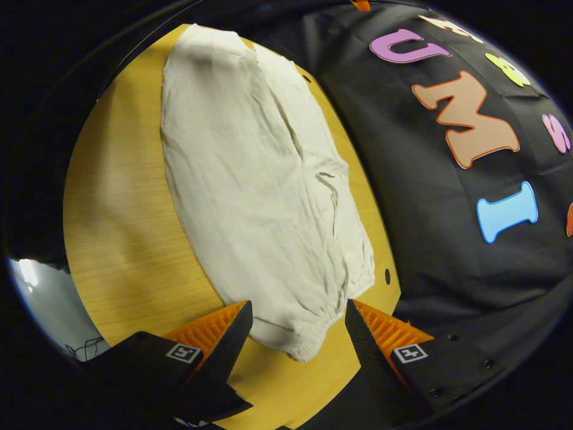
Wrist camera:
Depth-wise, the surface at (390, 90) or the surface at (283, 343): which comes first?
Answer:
surface at (283, 343)
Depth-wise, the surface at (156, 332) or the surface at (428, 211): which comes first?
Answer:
surface at (156, 332)
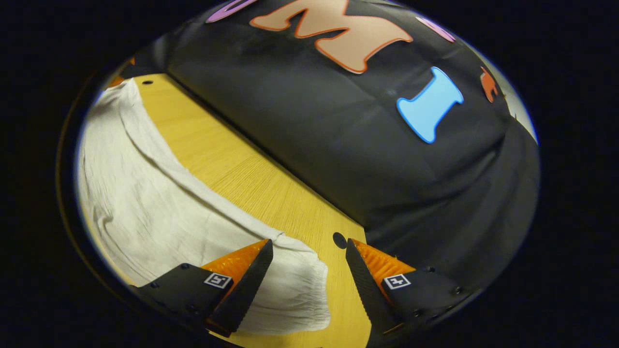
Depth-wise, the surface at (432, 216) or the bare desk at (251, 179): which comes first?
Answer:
bare desk at (251, 179)
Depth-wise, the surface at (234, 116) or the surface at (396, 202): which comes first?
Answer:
surface at (234, 116)
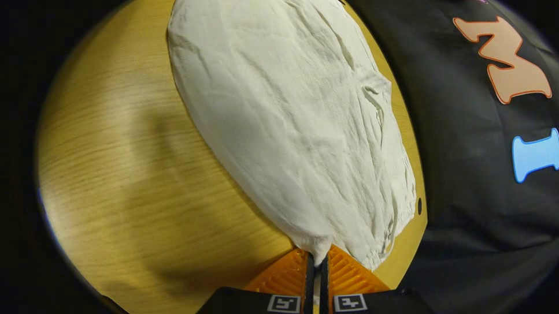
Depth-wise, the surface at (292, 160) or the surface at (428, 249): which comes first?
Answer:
surface at (292, 160)
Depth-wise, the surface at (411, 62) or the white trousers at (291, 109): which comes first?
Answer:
white trousers at (291, 109)
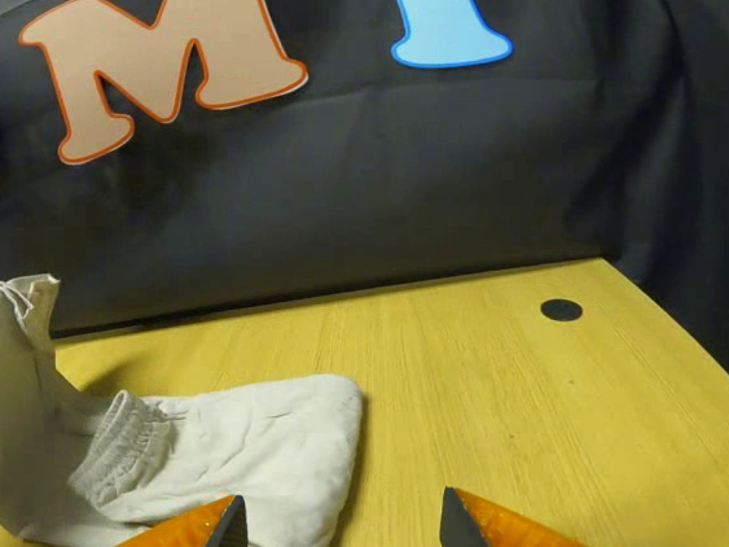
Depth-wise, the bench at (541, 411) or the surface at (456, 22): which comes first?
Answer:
bench at (541, 411)
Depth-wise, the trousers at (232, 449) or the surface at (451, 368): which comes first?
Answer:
trousers at (232, 449)
